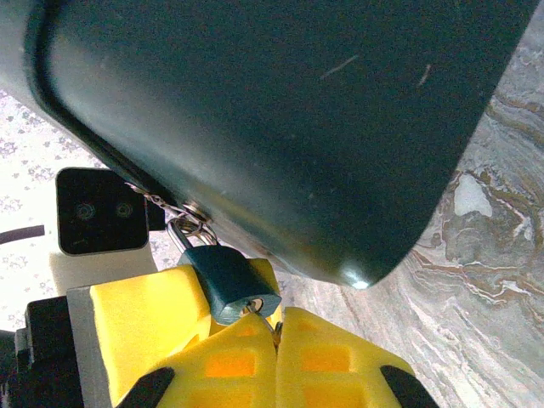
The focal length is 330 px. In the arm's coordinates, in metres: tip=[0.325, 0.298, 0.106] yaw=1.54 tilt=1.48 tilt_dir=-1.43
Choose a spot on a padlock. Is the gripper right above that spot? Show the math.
Padlock: pixel (231, 285)
Going straight down, the gripper lands at: (276, 330)
Offset right in the image ≈ -0.007 m
Offset up in the image ≈ 0.011 m
Image right, in the arm's axes = (cos(yaw), sin(yaw)) = (cos(1.54), sin(1.54)) = (0.031, 1.000)
Image up, in the arm's axes = (-sin(yaw), cos(yaw)) = (-1.000, 0.031)
Move = offset right × image right + offset up × image up = -0.007 × (0.031, 1.000) + 0.011 × (-1.000, 0.031) = (-0.011, -0.007) m
New position = tip + move = (0.325, 0.298) + (-0.011, -0.007) = (0.314, 0.291) m
Length of the move = √((-0.011)² + (-0.007)²) = 0.013 m
Lined up (within 0.02 m)? 0.013 < 0.02, so yes
